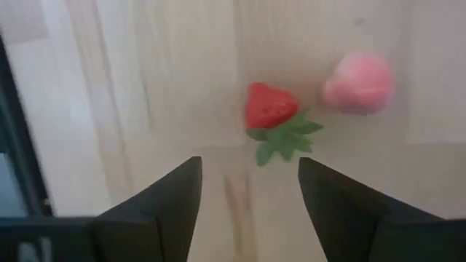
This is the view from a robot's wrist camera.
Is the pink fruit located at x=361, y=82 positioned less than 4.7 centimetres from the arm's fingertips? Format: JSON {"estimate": false}
